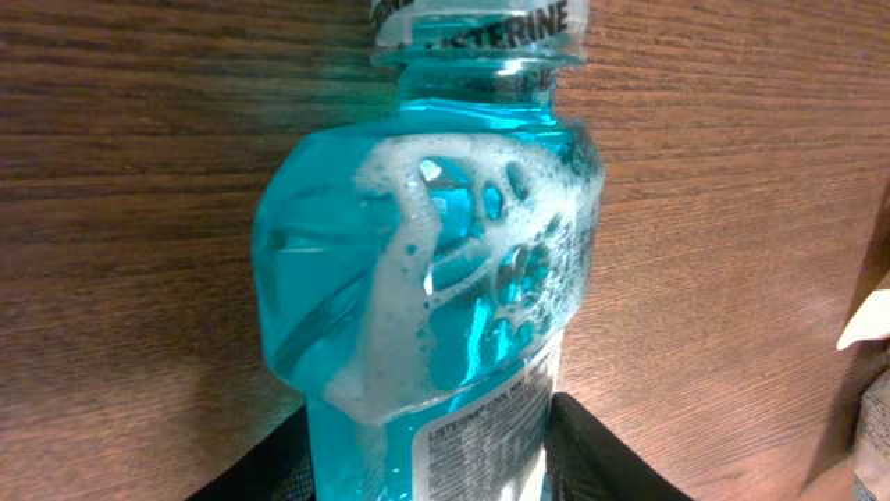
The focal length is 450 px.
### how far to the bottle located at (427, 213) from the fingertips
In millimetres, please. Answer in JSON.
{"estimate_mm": 53}

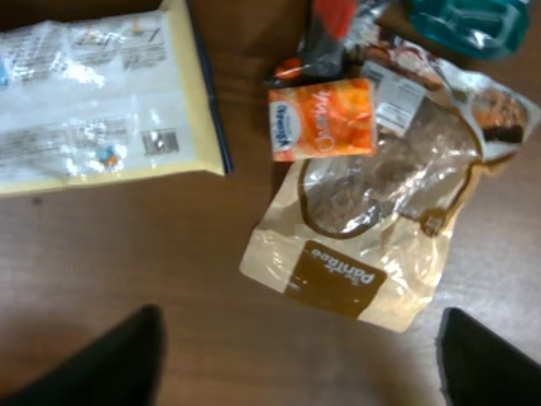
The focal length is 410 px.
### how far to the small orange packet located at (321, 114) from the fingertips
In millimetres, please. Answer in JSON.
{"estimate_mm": 207}

